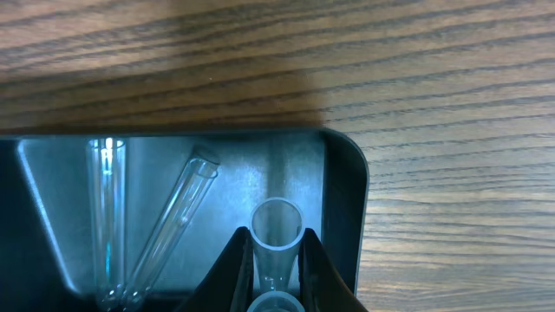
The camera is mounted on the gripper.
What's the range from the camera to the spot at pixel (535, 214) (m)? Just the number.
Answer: 0.169
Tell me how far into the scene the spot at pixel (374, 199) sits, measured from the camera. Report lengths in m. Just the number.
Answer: 0.165
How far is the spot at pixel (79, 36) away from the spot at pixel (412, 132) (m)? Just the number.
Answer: 0.173
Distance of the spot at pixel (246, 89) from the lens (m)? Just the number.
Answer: 0.142
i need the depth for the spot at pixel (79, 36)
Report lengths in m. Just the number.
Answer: 0.133
